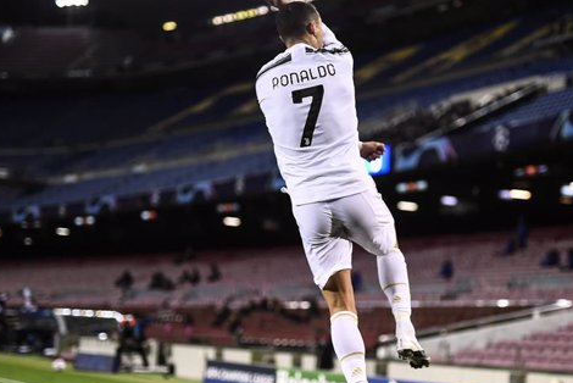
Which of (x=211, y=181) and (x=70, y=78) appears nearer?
(x=211, y=181)

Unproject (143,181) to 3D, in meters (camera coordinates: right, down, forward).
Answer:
(-7.31, -0.53, 44.20)

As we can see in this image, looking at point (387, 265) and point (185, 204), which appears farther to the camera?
point (185, 204)

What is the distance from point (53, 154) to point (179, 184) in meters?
17.1

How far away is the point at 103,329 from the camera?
3100 cm

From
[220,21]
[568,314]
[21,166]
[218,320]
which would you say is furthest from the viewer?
[21,166]

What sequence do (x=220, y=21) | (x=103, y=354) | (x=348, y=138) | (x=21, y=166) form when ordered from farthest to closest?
1. (x=21, y=166)
2. (x=220, y=21)
3. (x=103, y=354)
4. (x=348, y=138)

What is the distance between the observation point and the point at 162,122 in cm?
5103

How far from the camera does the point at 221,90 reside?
50798 mm

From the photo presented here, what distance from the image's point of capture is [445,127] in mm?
29013

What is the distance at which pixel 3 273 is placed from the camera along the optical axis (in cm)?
5158

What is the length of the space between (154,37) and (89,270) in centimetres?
1465

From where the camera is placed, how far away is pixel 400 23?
4357cm

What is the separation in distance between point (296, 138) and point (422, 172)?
2403cm

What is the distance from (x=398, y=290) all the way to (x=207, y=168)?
36.3 m

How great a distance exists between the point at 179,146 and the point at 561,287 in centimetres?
2678

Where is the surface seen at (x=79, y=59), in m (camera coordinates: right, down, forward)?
(-12.98, -8.32, 54.68)

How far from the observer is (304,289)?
31901 mm

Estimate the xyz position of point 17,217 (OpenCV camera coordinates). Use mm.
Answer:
(-13944, 1366, 45201)

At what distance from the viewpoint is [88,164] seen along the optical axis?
1998 inches

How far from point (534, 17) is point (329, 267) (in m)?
36.3

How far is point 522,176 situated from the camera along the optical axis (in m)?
28.6

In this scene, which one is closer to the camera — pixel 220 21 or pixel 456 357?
pixel 456 357
